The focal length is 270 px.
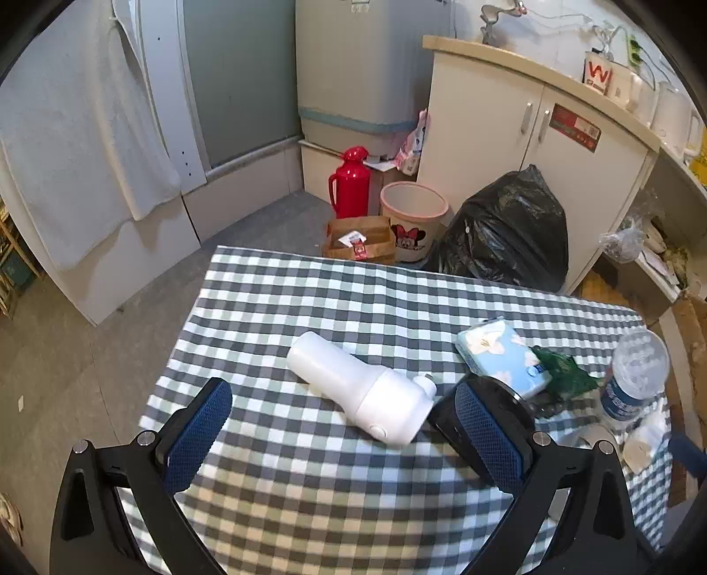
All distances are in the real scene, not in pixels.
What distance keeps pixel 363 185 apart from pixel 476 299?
74.0cm

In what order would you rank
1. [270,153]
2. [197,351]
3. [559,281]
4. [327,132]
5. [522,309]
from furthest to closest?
[270,153], [327,132], [559,281], [522,309], [197,351]

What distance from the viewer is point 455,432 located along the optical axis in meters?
0.147

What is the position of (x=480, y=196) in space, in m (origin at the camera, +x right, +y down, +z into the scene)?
(0.402, -0.313, 0.679)

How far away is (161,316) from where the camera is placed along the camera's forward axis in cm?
84.7

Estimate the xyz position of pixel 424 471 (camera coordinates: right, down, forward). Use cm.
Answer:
(5.4, 11.1, 15.1)

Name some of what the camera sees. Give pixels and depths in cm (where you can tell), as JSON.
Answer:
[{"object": "black pouch", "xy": [504, 394]}, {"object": "green wrapper", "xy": [564, 369], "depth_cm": 14.2}, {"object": "blue tissue pack", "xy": [499, 354], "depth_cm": 17.9}, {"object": "checked tablecloth", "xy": [309, 301], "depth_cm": 23.1}, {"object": "white bottle", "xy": [360, 389], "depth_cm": 15.5}, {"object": "water bottle", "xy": [636, 376]}]

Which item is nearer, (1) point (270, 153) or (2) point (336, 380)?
(2) point (336, 380)

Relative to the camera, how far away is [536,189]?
0.540 m

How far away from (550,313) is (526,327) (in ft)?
0.145

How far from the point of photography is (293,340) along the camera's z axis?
0.212m

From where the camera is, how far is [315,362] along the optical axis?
17.3 centimetres

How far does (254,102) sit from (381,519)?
122.8cm

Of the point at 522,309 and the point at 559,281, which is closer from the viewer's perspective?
the point at 522,309

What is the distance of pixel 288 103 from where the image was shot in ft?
3.028

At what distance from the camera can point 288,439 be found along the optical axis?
0.166m

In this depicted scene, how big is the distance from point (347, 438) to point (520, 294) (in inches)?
8.77

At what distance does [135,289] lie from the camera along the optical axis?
89.6 centimetres
